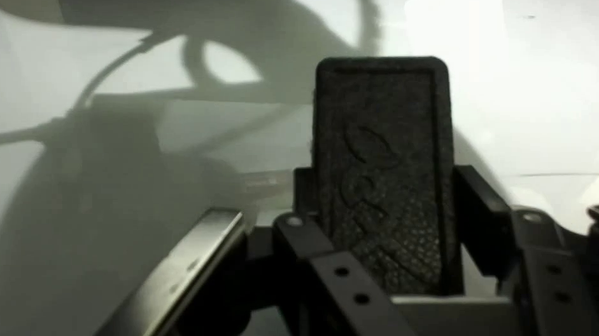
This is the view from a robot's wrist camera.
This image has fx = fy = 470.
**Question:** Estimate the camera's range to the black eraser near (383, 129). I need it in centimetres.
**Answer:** roughly 17.1 centimetres

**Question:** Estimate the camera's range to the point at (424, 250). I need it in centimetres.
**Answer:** roughly 15.4 centimetres

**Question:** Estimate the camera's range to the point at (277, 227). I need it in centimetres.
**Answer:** roughly 12.2 centimetres

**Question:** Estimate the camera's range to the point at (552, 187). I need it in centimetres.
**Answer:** roughly 31.8 centimetres

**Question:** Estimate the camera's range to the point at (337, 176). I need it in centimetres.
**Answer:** roughly 16.4 centimetres

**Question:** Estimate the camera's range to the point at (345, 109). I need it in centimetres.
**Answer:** roughly 17.6 centimetres

